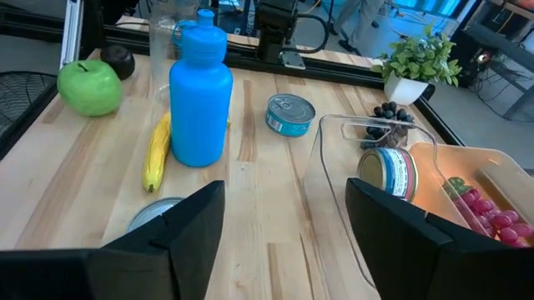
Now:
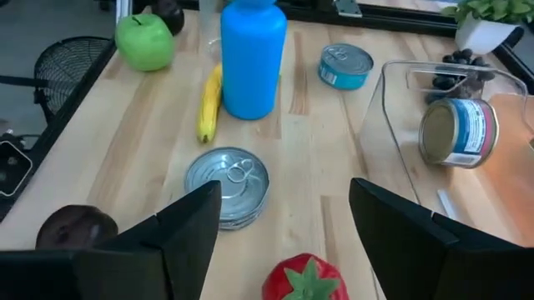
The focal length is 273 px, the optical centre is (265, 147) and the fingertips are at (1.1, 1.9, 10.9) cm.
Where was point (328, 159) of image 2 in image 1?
[274, 205]
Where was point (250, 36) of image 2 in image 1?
[198, 90]
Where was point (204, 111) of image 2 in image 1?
[150, 159]
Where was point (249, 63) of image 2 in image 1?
[197, 115]
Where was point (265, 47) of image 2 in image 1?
[213, 101]
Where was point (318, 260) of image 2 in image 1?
out of view
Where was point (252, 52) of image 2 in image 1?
[200, 105]
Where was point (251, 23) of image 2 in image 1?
[199, 79]
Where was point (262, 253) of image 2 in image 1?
out of view
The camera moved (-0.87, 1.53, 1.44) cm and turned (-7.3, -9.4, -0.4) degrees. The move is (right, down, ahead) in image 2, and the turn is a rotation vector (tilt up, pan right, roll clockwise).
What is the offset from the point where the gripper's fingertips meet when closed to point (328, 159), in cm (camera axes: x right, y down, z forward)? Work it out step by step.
In image 1: (274, 205)
Lens distortion: small
With the camera's turn undone = (274, 205) rotated by (7.3, 9.4, 0.4) degrees = (319, 170)
Parallax in y = 170 - 159 = 11 px
Pixels from centre = 170 - 147 = 23 px
Depth = (focal length · move down - pixels from centre · move ahead) / parallax = (273 · 1.53 - 23 · 1.44) / 11 = (417.69 - 33.12) / 11 = 384.57 / 11 = 35.0 cm
Right of the camera = (x - centre x) · depth / focal length = (328 - 265) · 35.0 / 273 = 8.1 cm
Down from the camera = (y - centre y) · depth / focal length = (159 - 147) · 35.0 / 273 = 1.5 cm
Offset = (right, down, depth) - fingertips = (8.1, 1.5, 35.0) - (1.1, 1.9, 10.9) = (7.0, -0.4, 24.1) cm
Between the fingers? no
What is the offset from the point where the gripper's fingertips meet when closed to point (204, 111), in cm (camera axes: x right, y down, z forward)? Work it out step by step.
In image 1: (150, 159)
Lens distortion: small
With the camera's turn undone = (150, 159) rotated by (7.3, 9.4, 0.4) degrees = (200, 124)
Parallax in y = 124 - 111 = 13 px
Pixels from centre = 124 - 147 = -23 px
Depth = (focal length · move down - pixels from centre · move ahead) / parallax = (273 · 1.53 - (-23) · 1.44) / 13 = (417.69 - (-33.12)) / 13 = 450.81 / 13 = 34.7 cm
Right of the camera ≈ -7.9 cm
Down from the camera ≈ -4.7 cm
Offset = (right, down, depth) - fingertips = (-7.9, -4.7, 34.7) - (1.1, 1.9, 10.9) = (-9.0, -6.6, 23.8) cm
Between the fingers? no
